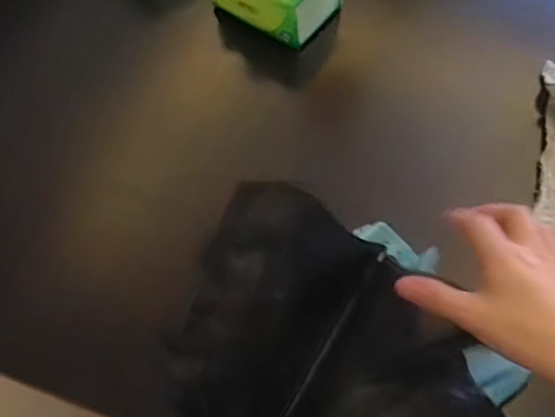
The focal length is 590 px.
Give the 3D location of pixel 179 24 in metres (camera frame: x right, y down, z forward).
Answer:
(-0.253, -0.468, 1.612)

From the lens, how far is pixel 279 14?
0.714 metres

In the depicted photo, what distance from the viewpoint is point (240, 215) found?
0.422 m

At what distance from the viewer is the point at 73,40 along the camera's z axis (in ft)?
4.768

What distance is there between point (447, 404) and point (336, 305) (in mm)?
121

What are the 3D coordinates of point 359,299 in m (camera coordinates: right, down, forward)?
(0.068, 0.077, 0.479)

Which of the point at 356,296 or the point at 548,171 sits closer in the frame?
the point at 356,296

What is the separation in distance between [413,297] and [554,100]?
0.415m

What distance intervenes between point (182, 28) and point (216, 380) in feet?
4.384

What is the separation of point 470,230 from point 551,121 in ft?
1.204

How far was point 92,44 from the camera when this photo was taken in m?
1.495

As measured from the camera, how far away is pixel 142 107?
1.700 m

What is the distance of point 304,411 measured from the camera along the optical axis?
439 millimetres

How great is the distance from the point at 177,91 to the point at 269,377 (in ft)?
4.675

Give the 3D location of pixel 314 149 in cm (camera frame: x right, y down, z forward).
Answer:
(11.8, -17.3, 188.9)

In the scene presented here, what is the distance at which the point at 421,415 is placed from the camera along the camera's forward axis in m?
0.376

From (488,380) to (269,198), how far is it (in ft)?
0.650

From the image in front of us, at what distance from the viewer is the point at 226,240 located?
419 millimetres

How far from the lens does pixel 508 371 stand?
1.303 ft
